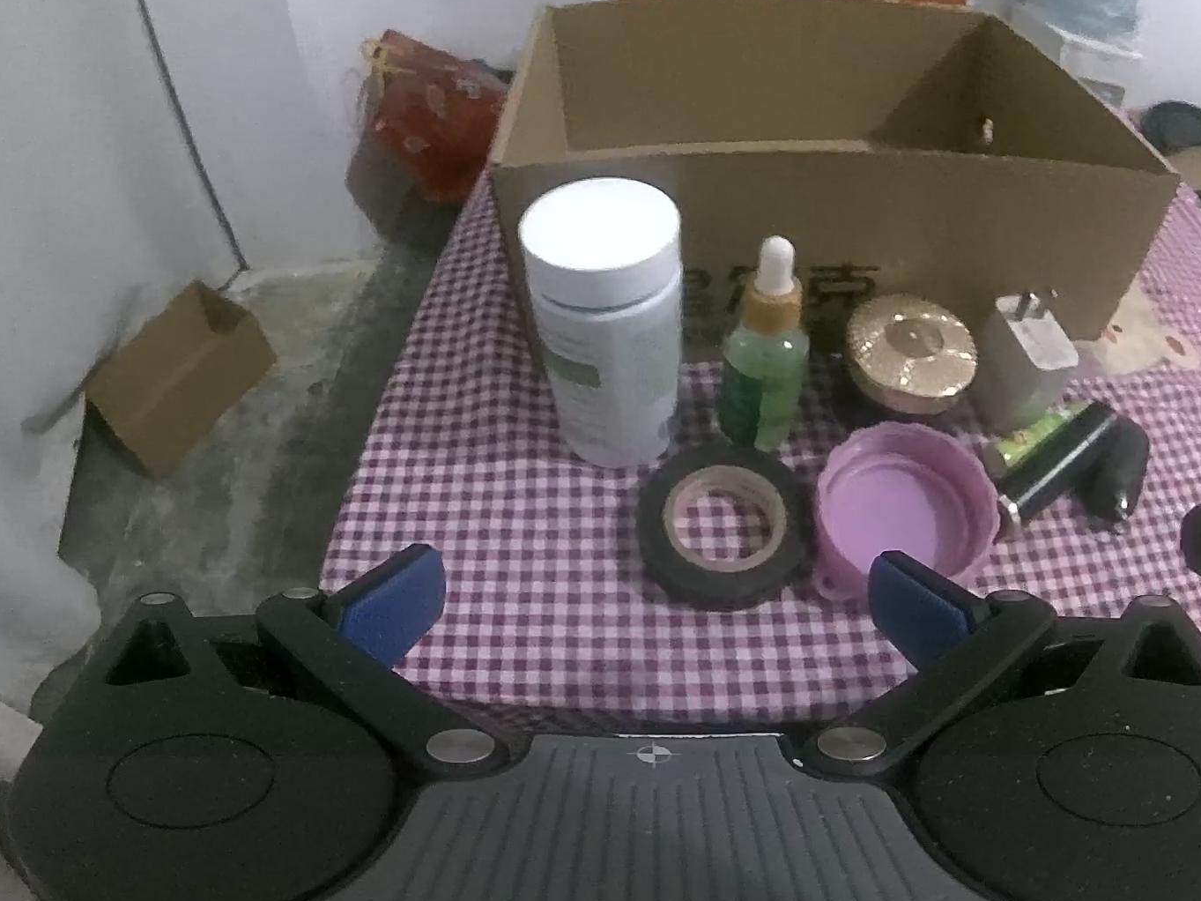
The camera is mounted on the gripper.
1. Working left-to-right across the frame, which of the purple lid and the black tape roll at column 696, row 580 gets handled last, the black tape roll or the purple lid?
the purple lid
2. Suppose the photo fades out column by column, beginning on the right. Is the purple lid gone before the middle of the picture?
yes
